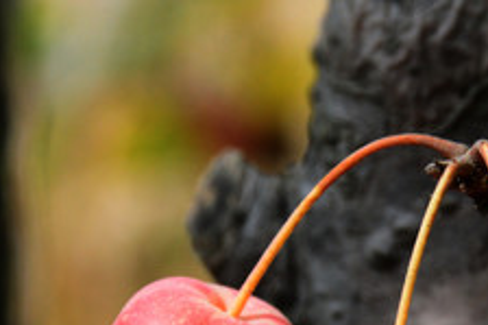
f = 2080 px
Prompt: How wide is the fruit stem near column 321, row 190, so I know how far to open the claw? Reply in plain English.
Response: Best guess: 0.1 cm.

